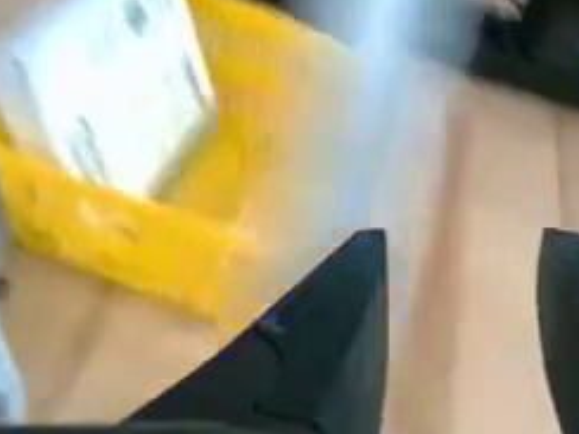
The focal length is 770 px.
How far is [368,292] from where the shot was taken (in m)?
0.085

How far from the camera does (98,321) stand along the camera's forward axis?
29.0 cm

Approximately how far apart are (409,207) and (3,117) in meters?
0.189

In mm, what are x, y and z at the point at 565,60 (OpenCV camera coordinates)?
(177, -100, 472)

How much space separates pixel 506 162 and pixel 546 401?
0.522 ft

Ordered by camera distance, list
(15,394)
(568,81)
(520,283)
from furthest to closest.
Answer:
(568,81)
(520,283)
(15,394)

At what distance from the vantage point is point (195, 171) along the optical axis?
355 mm

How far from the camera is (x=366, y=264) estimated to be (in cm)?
9.3

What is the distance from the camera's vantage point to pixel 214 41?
14.42 inches

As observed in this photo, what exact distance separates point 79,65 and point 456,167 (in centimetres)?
20.8

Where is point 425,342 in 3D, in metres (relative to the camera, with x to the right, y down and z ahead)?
(0.055, 0.050, 0.313)

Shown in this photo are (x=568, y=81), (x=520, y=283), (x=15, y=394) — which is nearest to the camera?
(x=15, y=394)

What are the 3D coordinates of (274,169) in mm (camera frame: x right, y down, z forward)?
(-6, -23, 368)

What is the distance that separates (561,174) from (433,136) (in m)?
0.077

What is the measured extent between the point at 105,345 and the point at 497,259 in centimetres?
17.8

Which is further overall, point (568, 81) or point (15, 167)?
point (568, 81)

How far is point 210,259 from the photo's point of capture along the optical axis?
26.9cm

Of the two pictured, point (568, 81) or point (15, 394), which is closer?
point (15, 394)

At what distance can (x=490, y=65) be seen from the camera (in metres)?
0.480

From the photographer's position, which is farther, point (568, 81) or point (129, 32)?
point (568, 81)

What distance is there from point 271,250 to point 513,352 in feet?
0.404

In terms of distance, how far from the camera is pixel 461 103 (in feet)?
1.503

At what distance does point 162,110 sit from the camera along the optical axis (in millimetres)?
329
